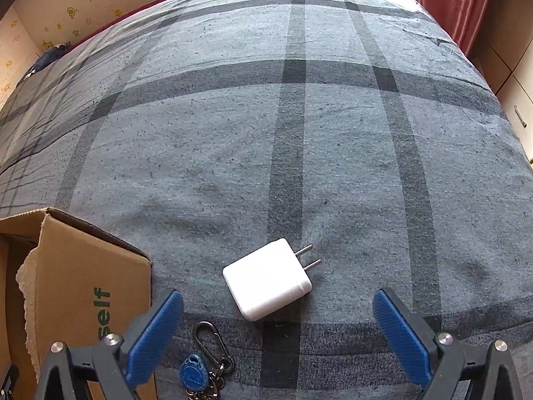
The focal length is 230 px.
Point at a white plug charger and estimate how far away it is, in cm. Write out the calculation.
Pixel: (267, 280)
Opposite edges: (260, 248), (289, 303)
Size in the image = √((289 − 260)² + (303 − 248)²) = 62 px
True size ≈ 4.3 cm
Depth = focal length × true size ÷ size in the image = 230 × 4.3 ÷ 62 = 16.0 cm
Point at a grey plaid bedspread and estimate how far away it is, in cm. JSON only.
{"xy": [321, 132], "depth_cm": 20.6}
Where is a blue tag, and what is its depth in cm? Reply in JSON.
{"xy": [203, 379], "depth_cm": 14.0}
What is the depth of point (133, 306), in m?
0.14
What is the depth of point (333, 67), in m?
0.24
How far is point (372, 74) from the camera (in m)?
0.23
